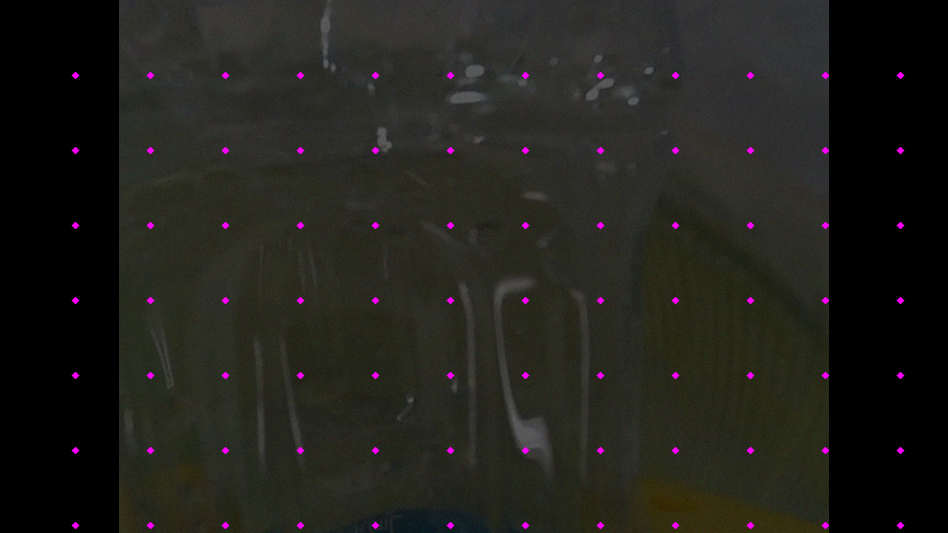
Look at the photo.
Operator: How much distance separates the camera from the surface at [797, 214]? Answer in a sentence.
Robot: I'd say 5 in.
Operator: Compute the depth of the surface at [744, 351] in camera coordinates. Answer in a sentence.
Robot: It's 5 in away.
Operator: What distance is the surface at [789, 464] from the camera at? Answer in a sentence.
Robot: The depth is 5 in.
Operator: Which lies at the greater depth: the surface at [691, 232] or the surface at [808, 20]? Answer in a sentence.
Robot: The surface at [808, 20] is farther.
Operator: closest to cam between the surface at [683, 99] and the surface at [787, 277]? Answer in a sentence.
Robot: That would be the surface at [787, 277].
